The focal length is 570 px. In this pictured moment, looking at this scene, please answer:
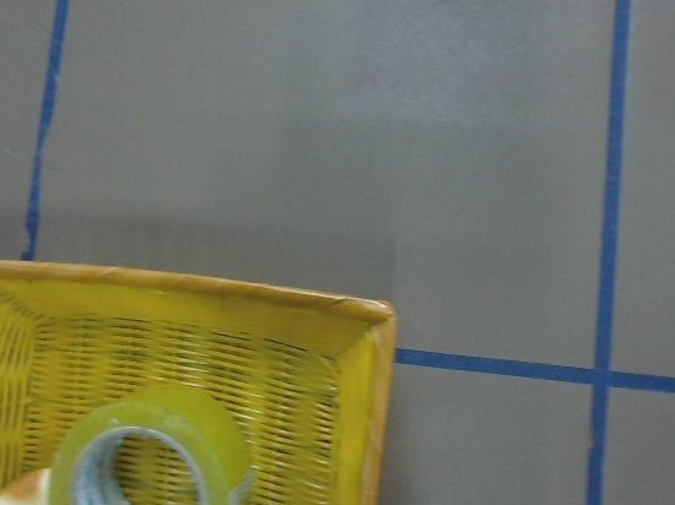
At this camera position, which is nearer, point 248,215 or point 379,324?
point 379,324

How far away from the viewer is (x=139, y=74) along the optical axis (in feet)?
1.368

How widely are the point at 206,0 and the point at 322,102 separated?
11.7cm

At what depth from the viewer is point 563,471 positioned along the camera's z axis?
1.201 feet

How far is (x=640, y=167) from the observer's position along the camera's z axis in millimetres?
372

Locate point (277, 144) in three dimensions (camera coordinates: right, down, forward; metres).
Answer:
(-0.042, -0.077, 0.402)

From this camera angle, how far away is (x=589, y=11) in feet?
1.251

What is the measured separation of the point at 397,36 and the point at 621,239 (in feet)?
0.680

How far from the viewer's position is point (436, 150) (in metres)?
0.388

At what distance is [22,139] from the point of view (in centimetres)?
42.5

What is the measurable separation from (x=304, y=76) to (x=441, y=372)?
0.226 m

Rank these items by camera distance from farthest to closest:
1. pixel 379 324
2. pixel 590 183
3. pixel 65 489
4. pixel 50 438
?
pixel 50 438, pixel 590 183, pixel 65 489, pixel 379 324

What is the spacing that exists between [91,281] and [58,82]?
17.7 centimetres

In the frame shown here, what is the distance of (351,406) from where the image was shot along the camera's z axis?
13.73 inches

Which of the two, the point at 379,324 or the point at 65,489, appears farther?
the point at 65,489

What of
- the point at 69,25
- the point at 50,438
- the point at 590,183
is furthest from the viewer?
the point at 69,25

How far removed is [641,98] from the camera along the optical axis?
0.374m

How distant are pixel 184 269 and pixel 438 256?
0.584ft

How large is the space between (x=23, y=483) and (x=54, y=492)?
33mm

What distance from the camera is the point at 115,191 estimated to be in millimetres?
414

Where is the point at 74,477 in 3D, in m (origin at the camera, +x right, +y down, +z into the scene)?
(-0.158, 0.135, 0.348)

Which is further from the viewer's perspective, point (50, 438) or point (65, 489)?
point (50, 438)

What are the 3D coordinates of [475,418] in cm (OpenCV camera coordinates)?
(9.1, 10.9, 37.4)
